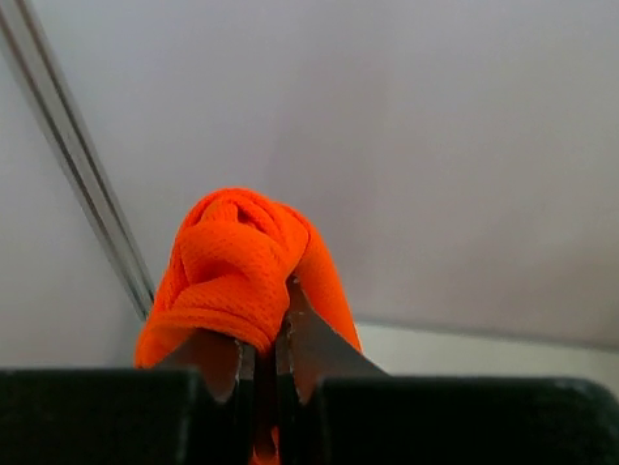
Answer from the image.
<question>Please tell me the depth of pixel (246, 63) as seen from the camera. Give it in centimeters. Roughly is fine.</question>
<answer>44 centimeters or so.</answer>
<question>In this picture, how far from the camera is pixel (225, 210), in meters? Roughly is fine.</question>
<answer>Depth: 0.11 meters.</answer>
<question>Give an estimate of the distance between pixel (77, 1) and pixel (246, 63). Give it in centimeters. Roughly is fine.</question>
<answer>15 centimeters</answer>
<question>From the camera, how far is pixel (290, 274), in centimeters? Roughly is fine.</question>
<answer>It's about 12 centimeters away.</answer>
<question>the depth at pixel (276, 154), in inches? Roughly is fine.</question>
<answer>I'd estimate 20 inches.</answer>
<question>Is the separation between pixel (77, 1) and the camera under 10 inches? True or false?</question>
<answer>False.</answer>
